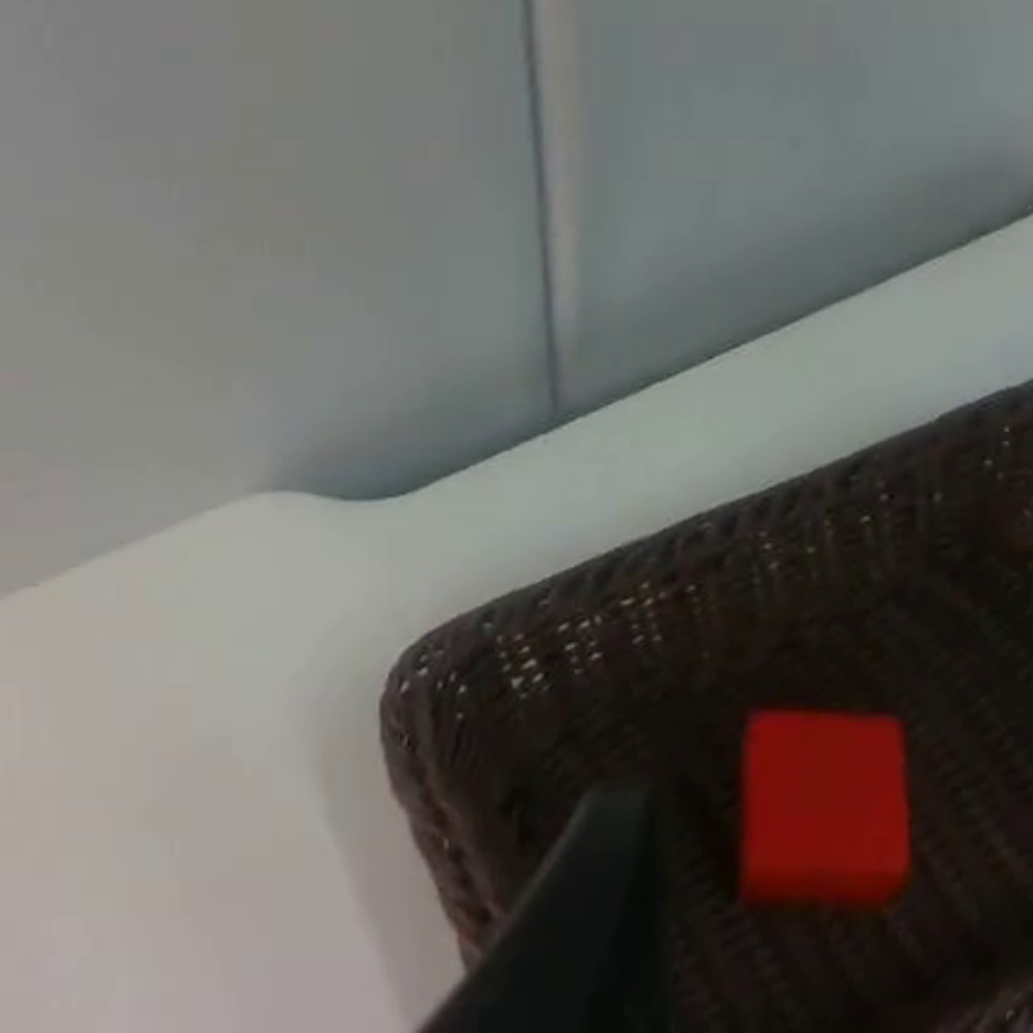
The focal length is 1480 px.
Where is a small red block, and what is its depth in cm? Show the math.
Location: (825, 784)
Edge pixels: (825, 714), (825, 903)
Apparent span = 903 - 714 = 189 px
Real span ~ 6.0 cm
Distance = focal length * real span / apparent span = 1480 * 6.0 / 189 = 47.0 cm
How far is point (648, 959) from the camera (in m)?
0.083
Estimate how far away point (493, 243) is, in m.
0.543
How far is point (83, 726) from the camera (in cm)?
53.2
